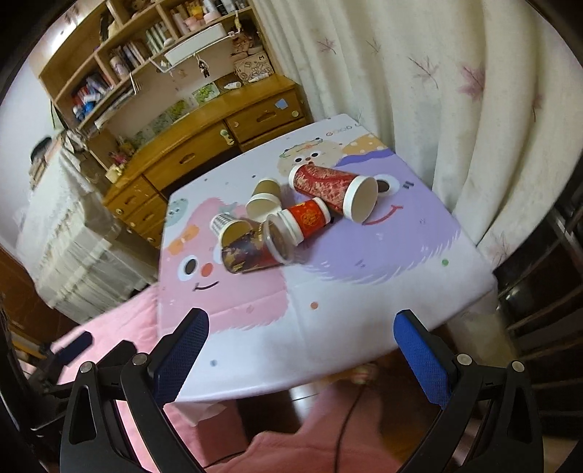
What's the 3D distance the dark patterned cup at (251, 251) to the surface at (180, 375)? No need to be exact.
32 centimetres.
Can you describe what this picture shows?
Several paper cups, some lying on their sides, are on a white table with pink and purple patterns, with a wooden cabinet and pale curtains behind it and dark gripper fingers in the foreground.
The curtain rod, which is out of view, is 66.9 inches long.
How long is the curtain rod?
66.9 inches
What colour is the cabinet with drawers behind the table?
Orange-brown
